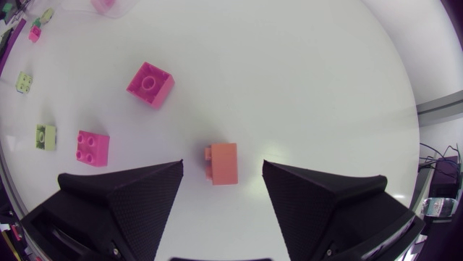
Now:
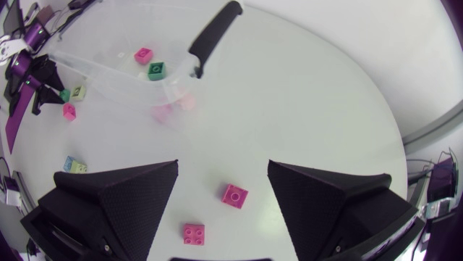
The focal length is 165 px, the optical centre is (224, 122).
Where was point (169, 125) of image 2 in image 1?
[107, 15]
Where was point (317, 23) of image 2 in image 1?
out of view
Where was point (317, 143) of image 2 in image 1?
[308, 45]
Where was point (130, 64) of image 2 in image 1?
out of view
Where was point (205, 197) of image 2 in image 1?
[117, 92]
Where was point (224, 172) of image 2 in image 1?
[150, 57]
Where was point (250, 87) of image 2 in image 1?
out of view
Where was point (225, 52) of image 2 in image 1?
out of view
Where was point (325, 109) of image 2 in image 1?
[321, 16]
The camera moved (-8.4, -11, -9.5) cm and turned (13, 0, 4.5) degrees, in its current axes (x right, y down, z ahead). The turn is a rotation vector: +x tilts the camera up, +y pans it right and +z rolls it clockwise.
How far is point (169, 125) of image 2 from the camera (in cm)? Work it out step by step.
Match in image 1: (107, 15)
Lens distortion: too large to triangulate
Estimated depth ~ 28.2 cm
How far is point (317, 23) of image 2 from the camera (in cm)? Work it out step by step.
Match in image 1: out of view, so can't triangulate
Estimated depth ~ 41.4 cm
